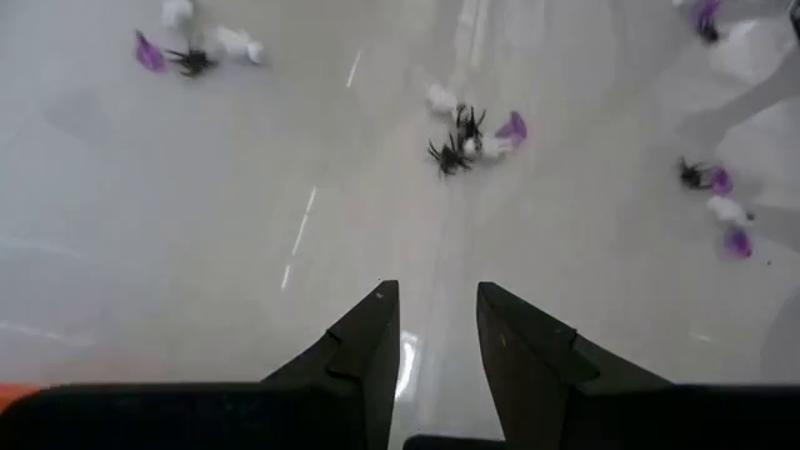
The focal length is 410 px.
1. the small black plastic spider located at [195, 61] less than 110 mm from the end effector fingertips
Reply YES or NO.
NO
